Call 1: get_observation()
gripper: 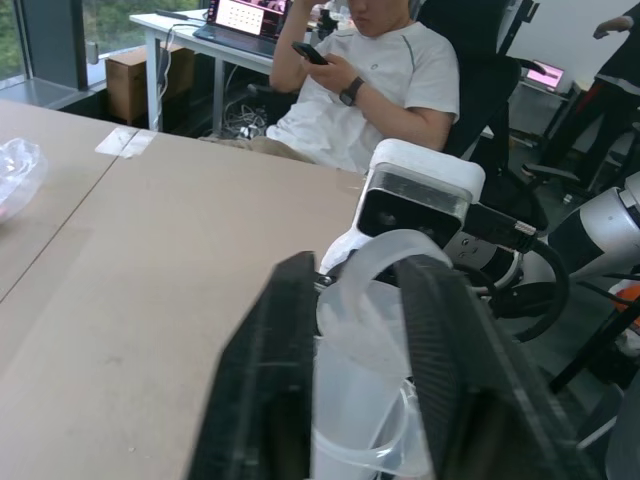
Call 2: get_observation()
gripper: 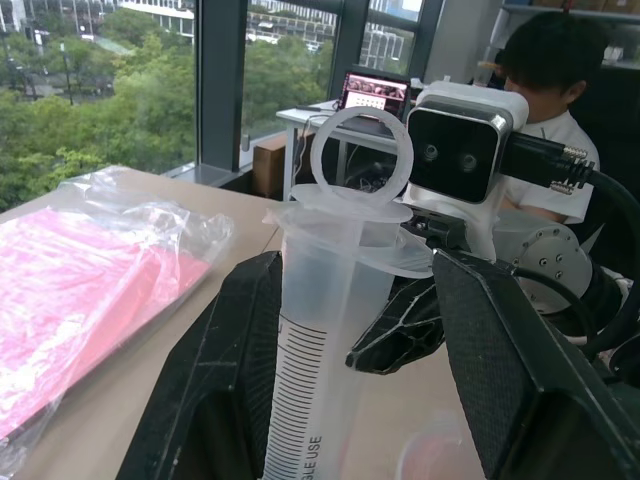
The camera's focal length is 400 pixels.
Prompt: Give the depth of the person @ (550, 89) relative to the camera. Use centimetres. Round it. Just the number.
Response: 89

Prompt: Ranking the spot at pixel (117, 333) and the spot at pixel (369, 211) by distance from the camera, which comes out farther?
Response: spot at pixel (117, 333)

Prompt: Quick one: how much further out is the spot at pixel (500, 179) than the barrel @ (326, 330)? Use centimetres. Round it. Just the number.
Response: 4

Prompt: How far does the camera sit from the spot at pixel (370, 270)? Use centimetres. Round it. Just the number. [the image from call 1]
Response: 11

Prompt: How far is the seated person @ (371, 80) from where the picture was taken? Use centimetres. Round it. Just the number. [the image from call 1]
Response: 97

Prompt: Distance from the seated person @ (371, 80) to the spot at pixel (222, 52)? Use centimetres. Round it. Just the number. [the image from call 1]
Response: 58

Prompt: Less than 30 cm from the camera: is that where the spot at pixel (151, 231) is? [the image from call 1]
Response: no

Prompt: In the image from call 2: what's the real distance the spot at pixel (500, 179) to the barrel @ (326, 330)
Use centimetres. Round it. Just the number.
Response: 11

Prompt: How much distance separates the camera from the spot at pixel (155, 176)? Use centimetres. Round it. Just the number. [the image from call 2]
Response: 75

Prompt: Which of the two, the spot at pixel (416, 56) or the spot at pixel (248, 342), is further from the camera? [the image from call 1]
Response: spot at pixel (416, 56)

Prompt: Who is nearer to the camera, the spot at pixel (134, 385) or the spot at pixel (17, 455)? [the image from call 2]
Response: spot at pixel (17, 455)

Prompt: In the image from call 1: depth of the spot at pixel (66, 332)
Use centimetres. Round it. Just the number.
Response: 30

